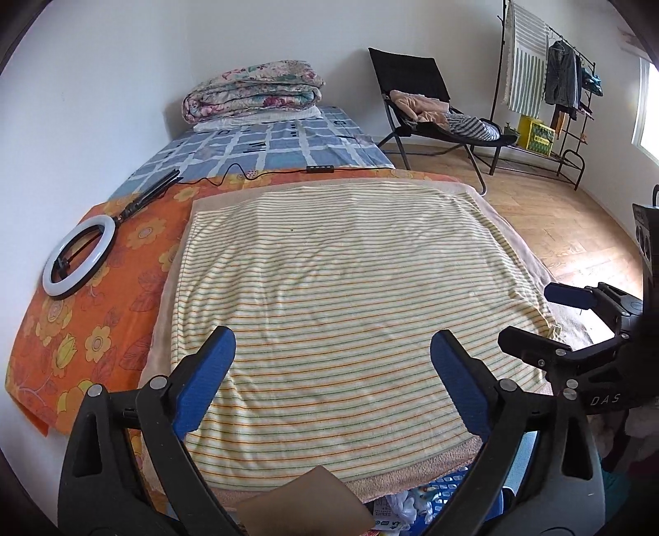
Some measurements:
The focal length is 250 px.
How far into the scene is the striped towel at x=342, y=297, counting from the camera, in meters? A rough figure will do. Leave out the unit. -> 0.31
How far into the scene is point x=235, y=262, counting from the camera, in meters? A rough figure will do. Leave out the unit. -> 0.35
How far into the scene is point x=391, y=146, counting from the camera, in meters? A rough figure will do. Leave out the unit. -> 1.70
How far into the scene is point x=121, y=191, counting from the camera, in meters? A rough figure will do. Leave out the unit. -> 0.64
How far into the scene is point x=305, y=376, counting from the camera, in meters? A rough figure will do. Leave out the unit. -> 0.24
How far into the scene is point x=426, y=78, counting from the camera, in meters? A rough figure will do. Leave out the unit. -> 1.32
